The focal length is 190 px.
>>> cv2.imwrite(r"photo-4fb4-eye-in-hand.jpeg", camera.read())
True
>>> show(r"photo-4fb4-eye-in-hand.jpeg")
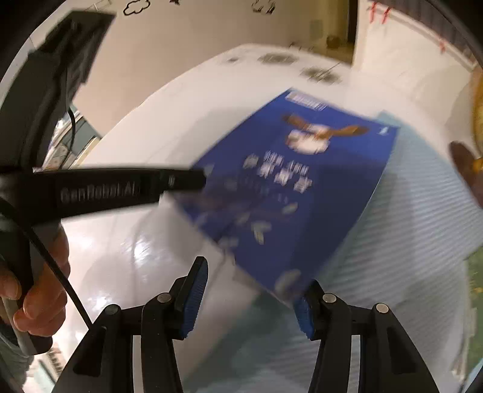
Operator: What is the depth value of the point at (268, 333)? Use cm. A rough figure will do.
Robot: 12
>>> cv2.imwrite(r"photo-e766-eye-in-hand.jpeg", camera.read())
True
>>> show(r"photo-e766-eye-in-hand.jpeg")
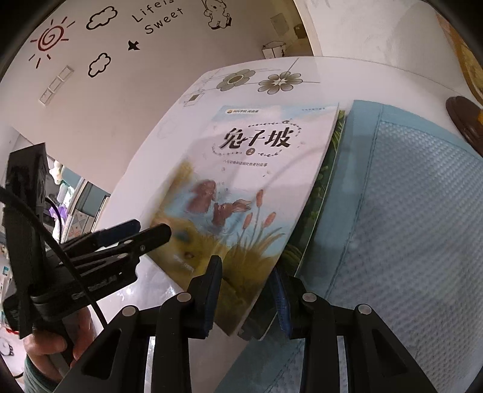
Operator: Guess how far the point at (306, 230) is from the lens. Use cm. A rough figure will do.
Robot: 13
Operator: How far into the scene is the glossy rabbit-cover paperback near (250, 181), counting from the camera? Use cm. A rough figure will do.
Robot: 16
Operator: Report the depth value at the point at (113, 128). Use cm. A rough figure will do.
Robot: 84
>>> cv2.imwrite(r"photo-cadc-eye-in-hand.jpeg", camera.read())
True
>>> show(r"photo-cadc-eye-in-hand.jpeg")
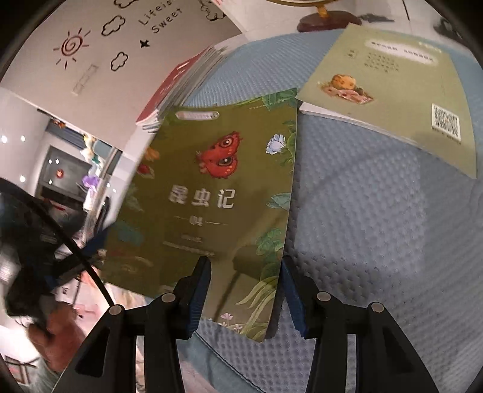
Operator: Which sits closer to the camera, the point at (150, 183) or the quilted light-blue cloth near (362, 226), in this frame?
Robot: quilted light-blue cloth near (362, 226)
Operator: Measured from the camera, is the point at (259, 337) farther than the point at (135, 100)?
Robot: no
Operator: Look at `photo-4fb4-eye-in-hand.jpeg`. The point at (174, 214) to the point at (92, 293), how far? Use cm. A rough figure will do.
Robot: 15
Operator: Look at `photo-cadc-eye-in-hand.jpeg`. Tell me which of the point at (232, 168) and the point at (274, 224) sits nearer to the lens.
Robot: point at (274, 224)
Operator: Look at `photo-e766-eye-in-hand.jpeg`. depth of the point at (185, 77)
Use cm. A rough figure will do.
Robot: 105
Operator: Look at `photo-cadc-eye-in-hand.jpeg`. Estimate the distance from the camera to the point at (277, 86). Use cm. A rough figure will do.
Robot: 15
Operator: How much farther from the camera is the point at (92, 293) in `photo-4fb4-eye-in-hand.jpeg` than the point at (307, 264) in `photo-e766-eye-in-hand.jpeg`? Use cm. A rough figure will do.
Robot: 4
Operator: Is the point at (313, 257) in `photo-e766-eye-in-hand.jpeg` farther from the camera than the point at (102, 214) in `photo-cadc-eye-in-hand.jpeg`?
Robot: no
